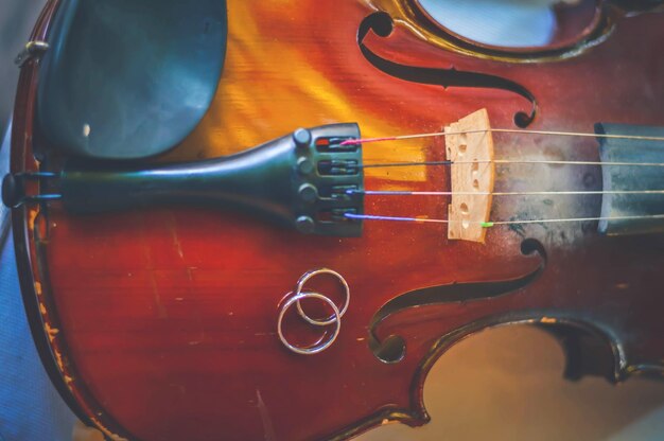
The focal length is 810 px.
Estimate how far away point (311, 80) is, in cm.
26.1
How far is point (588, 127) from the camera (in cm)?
29.1
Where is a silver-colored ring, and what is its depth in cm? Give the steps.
Position in the image: (320, 345)
Edge pixels: (300, 353), (317, 293)
Apparent size = √((317 − 300)² + (353 − 293)²) = 62 px
True size ≈ 2.0 cm
Depth = focal length × true size ÷ apparent size = 810 × 2.0 ÷ 62 = 26.1 cm
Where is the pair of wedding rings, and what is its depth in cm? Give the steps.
Position in the image: (309, 319)
Edge pixels: (299, 353), (328, 269)
Apparent size = √((328 − 299)² + (353 − 269)²) = 89 px
True size ≈ 2.8 cm
Depth = focal length × true size ÷ apparent size = 810 × 2.8 ÷ 89 = 25.5 cm
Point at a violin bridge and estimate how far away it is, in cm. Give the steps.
Position in the image: (470, 176)
Edge pixels: (468, 240), (472, 113)
Apparent size = √((472 − 468)² + (240 − 113)²) = 127 px
True size ≈ 4.2 cm
Depth = focal length × true size ÷ apparent size = 810 × 4.2 ÷ 127 = 26.8 cm
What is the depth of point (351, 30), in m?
0.267
